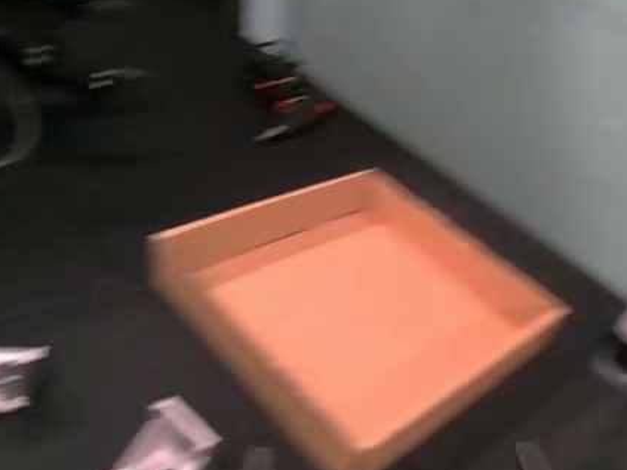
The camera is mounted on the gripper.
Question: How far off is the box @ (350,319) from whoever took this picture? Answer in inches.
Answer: It's about 16.1 inches away.

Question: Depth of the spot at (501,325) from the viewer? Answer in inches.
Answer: I'd say 17.0 inches.

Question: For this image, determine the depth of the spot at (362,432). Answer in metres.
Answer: It's roughly 0.335 metres from the lens.

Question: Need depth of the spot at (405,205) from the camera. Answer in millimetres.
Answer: 481 millimetres or so.

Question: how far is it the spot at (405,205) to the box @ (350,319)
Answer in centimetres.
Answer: It comes to 12.1 centimetres.

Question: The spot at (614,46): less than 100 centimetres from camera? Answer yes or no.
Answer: Yes.

